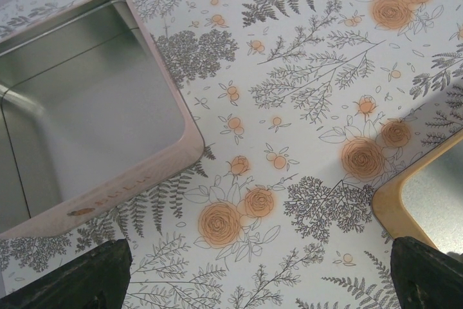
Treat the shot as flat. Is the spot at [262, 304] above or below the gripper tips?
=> Below.
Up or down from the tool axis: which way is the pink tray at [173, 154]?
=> Down.
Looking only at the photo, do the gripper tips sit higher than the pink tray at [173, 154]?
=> Nope.
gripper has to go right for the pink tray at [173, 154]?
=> Nope.
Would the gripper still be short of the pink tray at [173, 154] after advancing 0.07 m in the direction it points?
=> Yep.
